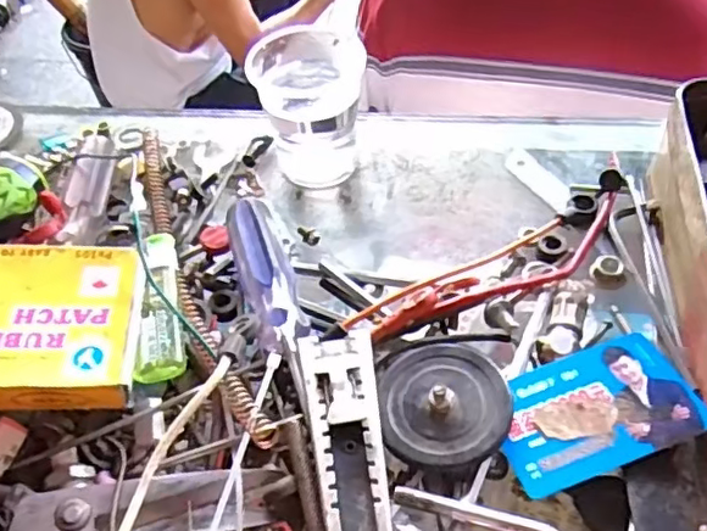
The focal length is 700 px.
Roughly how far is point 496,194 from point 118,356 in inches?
9.27

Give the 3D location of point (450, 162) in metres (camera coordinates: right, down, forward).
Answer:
(0.061, -0.064, 0.436)

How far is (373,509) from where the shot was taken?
0.864 ft

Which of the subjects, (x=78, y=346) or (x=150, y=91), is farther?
(x=150, y=91)

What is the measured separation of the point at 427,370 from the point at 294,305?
0.07 m

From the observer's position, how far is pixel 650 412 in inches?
11.44

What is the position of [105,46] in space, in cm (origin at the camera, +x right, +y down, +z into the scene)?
(-54.2, -47.8, 152.2)

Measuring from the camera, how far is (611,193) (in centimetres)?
39.7

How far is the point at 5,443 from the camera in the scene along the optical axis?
28.7 centimetres

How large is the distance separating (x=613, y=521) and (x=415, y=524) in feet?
0.26

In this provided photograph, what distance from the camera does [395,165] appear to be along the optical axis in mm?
437

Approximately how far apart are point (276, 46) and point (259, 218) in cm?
11.3

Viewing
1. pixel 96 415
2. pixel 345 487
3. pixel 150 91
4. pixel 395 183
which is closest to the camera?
pixel 345 487

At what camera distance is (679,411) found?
290 mm

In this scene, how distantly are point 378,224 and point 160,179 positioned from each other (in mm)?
139

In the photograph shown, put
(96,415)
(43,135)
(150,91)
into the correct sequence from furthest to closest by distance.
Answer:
(150,91) → (43,135) → (96,415)

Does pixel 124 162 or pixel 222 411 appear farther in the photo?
pixel 124 162

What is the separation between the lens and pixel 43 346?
294mm

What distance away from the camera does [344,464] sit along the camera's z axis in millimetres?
279

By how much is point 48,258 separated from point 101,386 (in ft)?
0.24

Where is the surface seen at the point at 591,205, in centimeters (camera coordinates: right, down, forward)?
(13.5, -3.4, 39.4)

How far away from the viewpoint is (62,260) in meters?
0.32

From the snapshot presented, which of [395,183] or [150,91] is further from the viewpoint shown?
[150,91]
